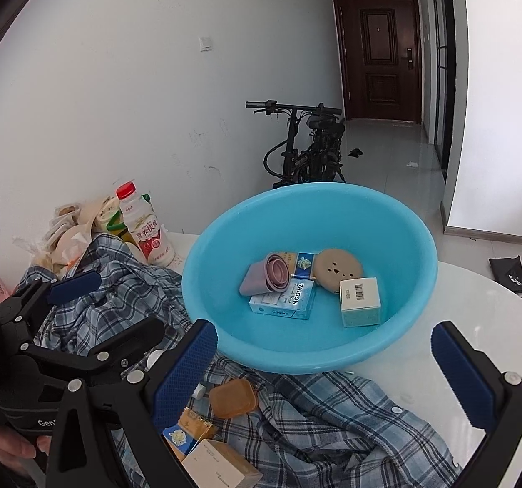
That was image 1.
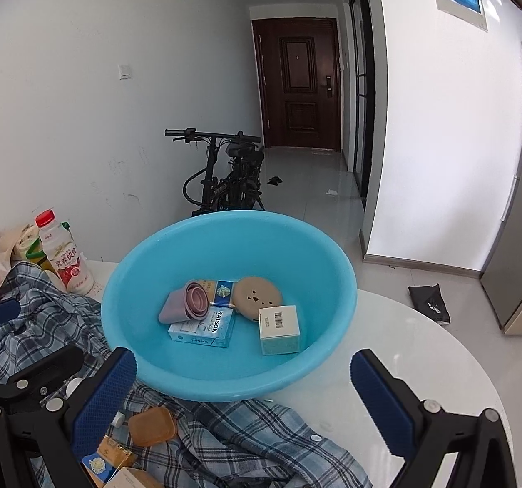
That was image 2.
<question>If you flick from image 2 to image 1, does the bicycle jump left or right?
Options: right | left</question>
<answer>right</answer>
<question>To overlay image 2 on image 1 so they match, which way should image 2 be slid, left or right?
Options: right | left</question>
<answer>right</answer>
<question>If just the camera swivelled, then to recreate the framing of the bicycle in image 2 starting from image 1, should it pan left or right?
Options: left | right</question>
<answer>right</answer>
